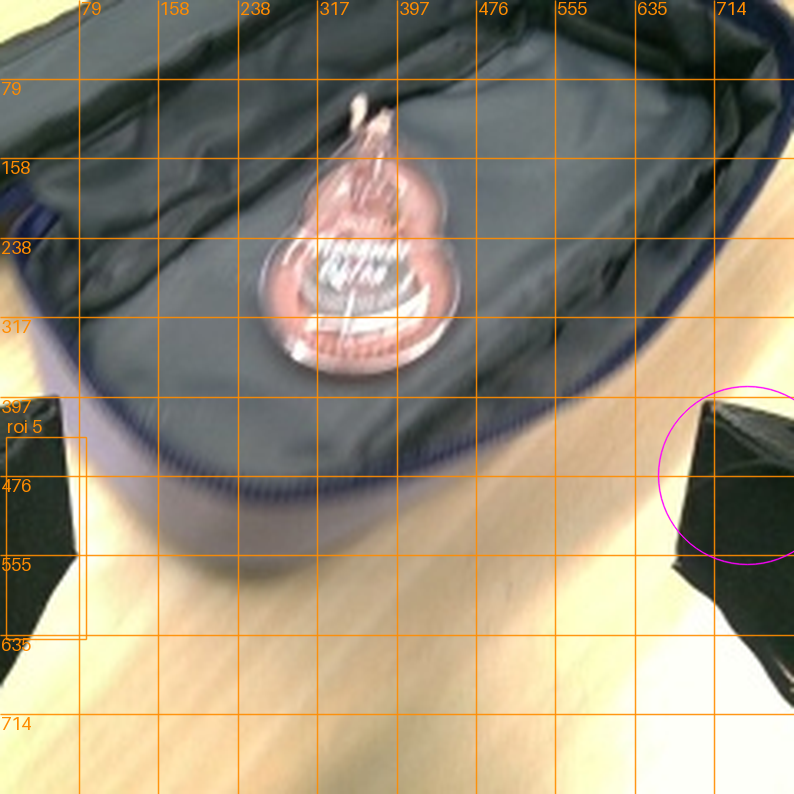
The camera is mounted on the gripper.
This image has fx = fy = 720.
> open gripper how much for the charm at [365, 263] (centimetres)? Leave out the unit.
5.1
